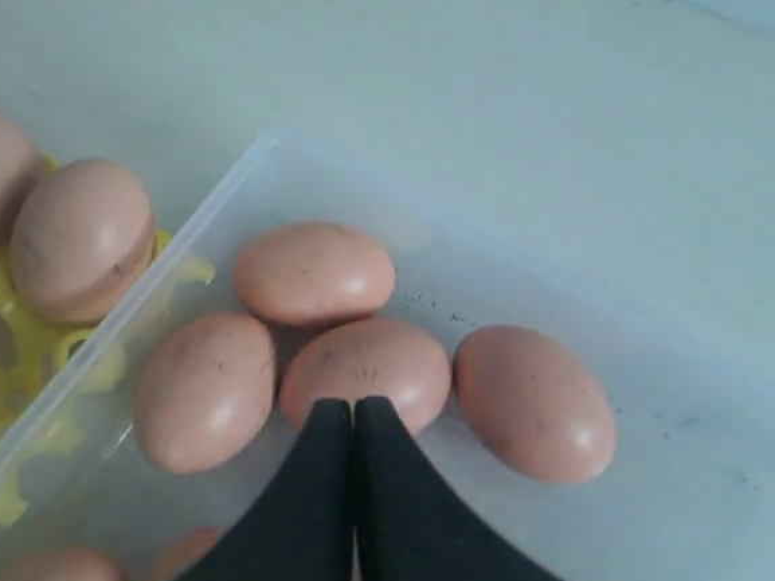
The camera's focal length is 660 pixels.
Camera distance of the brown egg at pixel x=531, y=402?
20.3 cm

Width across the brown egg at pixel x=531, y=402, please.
4.0 cm

